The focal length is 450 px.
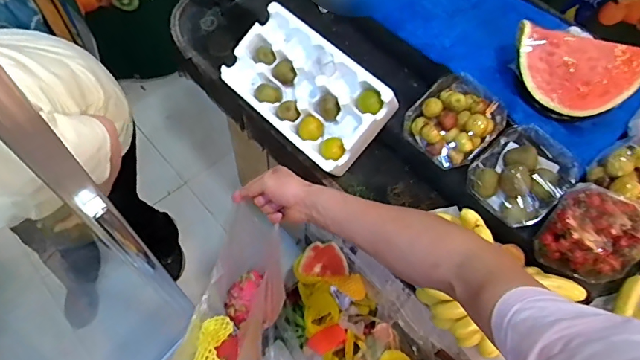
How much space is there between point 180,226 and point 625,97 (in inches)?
60.16

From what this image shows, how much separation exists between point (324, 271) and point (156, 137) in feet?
3.066

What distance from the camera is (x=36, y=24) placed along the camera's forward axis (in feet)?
5.495

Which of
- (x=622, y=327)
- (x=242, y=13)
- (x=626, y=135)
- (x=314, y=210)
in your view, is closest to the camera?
(x=622, y=327)

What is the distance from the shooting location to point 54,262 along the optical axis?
158.2 centimetres

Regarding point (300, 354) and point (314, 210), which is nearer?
point (314, 210)

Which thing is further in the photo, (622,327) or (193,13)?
(193,13)

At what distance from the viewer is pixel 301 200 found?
64.1cm

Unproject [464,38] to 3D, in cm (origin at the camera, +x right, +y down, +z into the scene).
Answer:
(28.2, -27.6, 87.5)

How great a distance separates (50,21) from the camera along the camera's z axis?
5.510 ft

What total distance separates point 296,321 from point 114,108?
76.4 cm

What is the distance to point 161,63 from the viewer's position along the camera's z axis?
6.315 ft

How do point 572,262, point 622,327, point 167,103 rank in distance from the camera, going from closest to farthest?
point 622,327, point 572,262, point 167,103

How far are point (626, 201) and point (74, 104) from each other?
999mm

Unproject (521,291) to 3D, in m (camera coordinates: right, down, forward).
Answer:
(0.190, 0.105, 0.423)

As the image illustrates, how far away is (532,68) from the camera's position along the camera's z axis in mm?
748

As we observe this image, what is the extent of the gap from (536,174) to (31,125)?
721 millimetres

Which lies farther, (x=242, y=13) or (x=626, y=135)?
(x=242, y=13)

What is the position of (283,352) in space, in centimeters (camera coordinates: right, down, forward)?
(-10.2, 48.6, 126.8)

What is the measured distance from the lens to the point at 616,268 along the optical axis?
0.704 metres

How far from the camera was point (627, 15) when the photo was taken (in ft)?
5.739

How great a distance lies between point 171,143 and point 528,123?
1.478 meters

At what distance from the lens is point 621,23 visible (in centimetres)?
177.5
